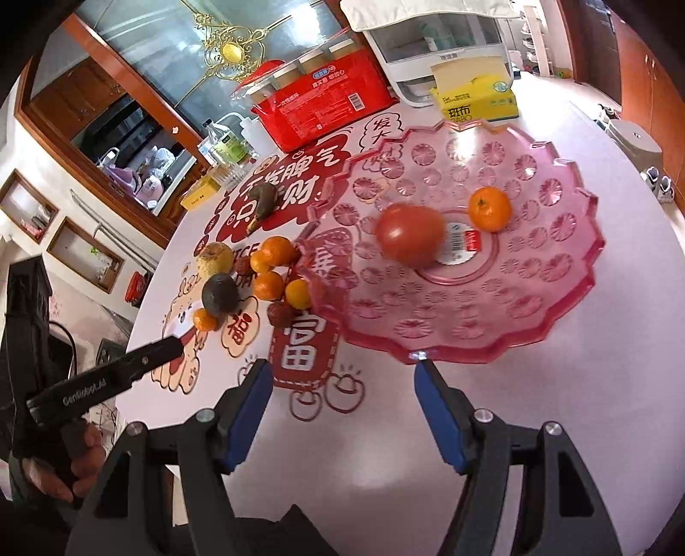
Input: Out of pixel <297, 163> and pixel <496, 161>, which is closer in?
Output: Pixel <496, 161>
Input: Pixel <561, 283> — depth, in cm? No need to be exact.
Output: Around 13 centimeters
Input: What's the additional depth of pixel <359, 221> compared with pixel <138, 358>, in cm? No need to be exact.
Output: Around 14 centimeters
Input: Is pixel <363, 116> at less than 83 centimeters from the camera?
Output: Yes
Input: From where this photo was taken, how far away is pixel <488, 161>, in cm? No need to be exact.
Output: Around 23 centimeters
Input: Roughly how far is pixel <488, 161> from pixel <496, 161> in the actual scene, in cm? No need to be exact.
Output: Around 1 centimeter
